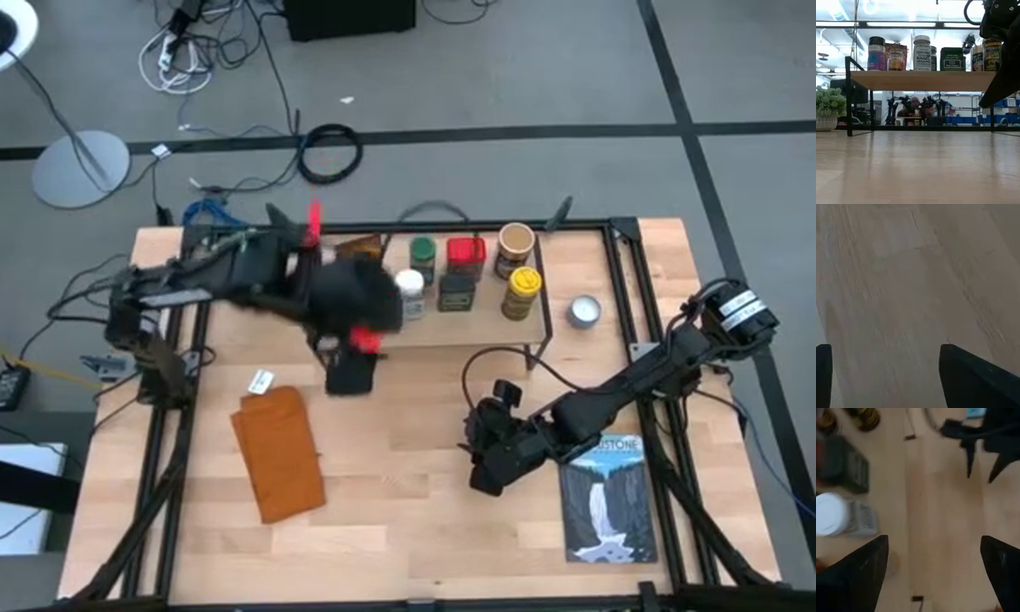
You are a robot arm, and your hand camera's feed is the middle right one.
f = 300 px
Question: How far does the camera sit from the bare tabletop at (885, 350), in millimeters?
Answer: About 169 millimeters from the camera.

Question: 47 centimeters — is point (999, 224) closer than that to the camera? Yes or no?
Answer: yes

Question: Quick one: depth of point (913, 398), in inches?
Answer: Point (913, 398) sits about 6.4 inches away.

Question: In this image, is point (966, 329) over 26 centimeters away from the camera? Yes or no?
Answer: no

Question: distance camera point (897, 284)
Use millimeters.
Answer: 186 millimeters, roughly.

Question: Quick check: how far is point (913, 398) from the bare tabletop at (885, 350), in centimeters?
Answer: Around 3.0 centimeters, point to point.

